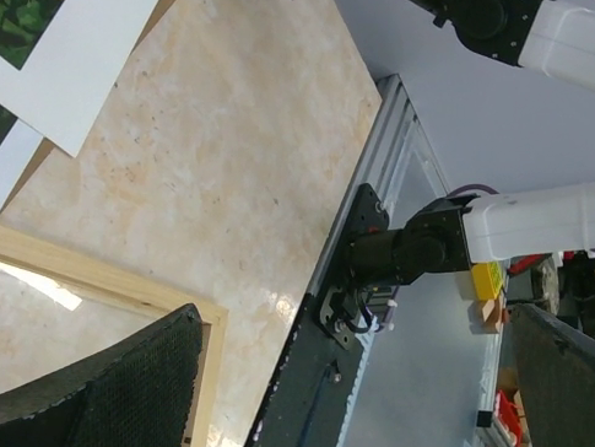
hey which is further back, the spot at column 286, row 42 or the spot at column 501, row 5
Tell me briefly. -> The spot at column 286, row 42 is farther.
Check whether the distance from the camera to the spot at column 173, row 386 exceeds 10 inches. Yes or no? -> No.
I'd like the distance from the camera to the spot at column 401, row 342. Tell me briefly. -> Approximately 26.8 inches.
